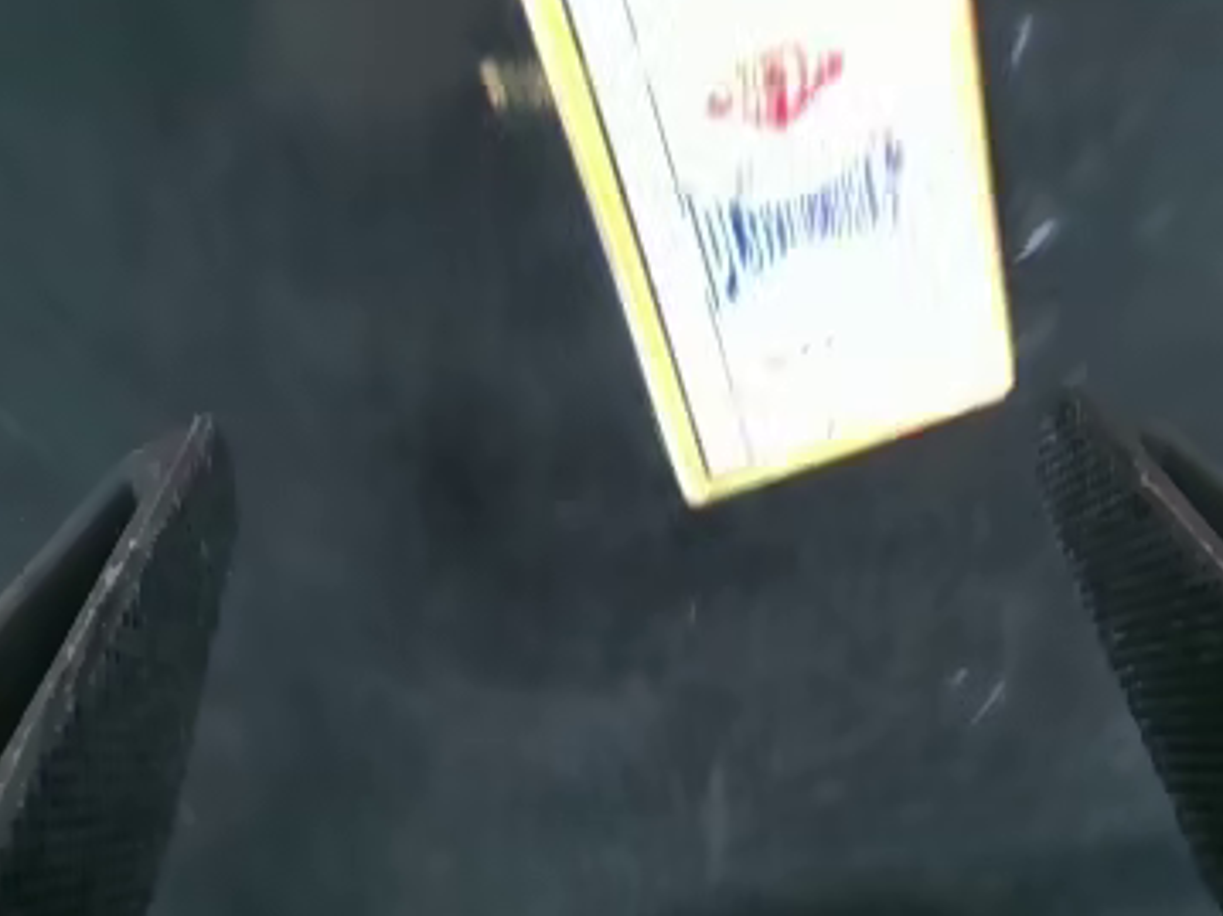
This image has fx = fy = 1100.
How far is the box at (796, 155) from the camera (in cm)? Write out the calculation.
Physical size: about 6.1 cm
Edges: (594, 215), (983, 100)
Size in the image = sqrt((983 - 594)^2 + (215 - 100)^2) = 406 px
Depth = focal length * physical size / size in the image = 1100 * 6.1 / 406 = 16.5 cm
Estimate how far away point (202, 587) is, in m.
0.11
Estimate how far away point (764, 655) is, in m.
0.23
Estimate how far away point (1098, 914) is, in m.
0.30
